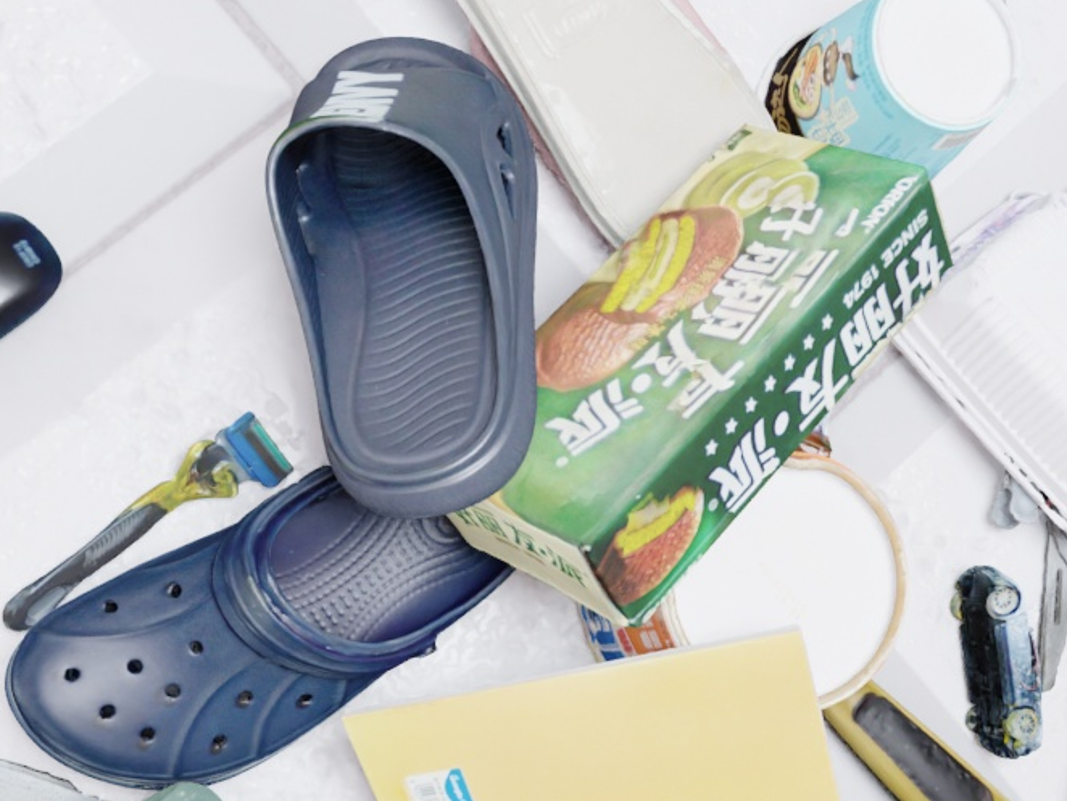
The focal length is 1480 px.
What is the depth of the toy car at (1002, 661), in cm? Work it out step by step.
Endpoints: (986, 566), (1011, 758)
Actual size ≈ 10.4 cm
Size in the image = √((1011 − 986)² + (758 − 566)²) = 194 px
Depth = focal length × actual size ÷ size in the image = 1480 × 10.4 ÷ 194 = 79.3 cm
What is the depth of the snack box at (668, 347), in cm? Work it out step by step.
Endpoints: (881, 156), (512, 567)
Actual size ≈ 24.6 cm
Size in the image = √((881 − 512)² + (567 − 156)²) = 552 px
Depth = focal length × actual size ÷ size in the image = 1480 × 24.6 ÷ 552 = 66.0 cm
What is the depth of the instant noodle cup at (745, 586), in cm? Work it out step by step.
Endpoints: (597, 659), (852, 469)
Actual size ≈ 15.4 cm
Size in the image = √((852 − 597)² + (659 − 469)²) = 318 px
Depth = focal length × actual size ÷ size in the image = 1480 × 15.4 ÷ 318 = 71.7 cm
